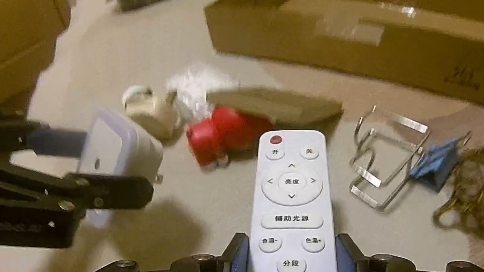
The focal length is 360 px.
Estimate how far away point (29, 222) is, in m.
0.11
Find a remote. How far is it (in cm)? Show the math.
Location: (292, 208)
Endpoints: (249, 235), (335, 235)
Size in the image = 335 − 249 = 86 px
Real size ≈ 3.2 cm
Depth = focal length × real size / size in the image = 360 × 3.2 / 86 = 13.4 cm
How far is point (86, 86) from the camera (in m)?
0.43
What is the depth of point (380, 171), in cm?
26.1
